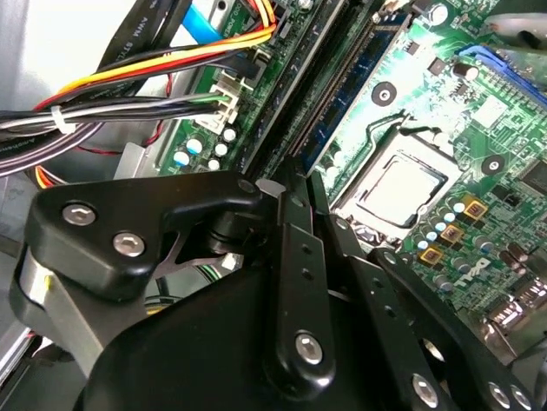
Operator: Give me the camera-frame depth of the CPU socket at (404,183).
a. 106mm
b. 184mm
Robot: b.
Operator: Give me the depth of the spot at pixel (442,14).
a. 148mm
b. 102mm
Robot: a.
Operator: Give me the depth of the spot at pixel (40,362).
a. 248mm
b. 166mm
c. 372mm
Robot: b.
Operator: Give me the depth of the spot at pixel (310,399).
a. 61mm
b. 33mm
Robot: a.
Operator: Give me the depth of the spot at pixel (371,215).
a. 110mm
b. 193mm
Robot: b.
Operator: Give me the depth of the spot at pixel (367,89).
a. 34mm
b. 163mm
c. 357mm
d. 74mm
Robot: b.
